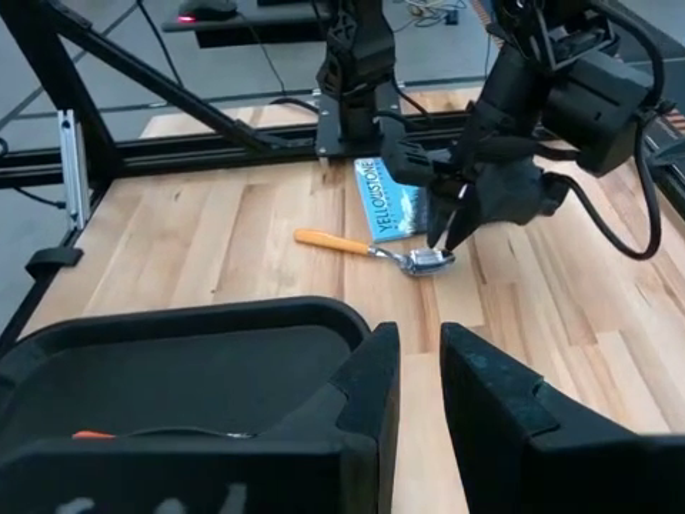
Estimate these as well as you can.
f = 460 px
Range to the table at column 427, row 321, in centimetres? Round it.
About 44 cm.

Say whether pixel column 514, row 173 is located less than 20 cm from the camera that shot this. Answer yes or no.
No.

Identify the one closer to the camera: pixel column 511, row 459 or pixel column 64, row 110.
Pixel column 511, row 459.

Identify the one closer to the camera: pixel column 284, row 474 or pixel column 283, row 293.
Pixel column 284, row 474.

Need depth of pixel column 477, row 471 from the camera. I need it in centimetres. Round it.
About 8 cm.

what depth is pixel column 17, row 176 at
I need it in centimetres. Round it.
About 70 cm.

